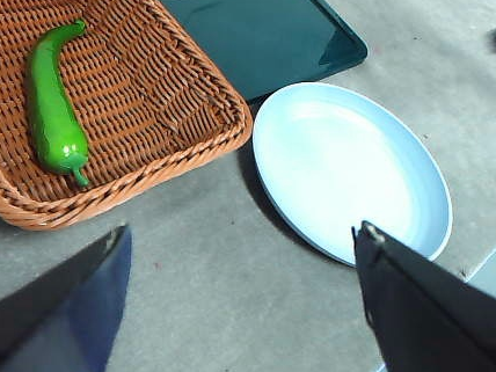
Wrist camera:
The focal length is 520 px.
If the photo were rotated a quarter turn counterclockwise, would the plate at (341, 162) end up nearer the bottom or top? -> top
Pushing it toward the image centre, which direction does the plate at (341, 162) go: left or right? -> left
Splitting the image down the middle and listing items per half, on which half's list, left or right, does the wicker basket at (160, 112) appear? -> left
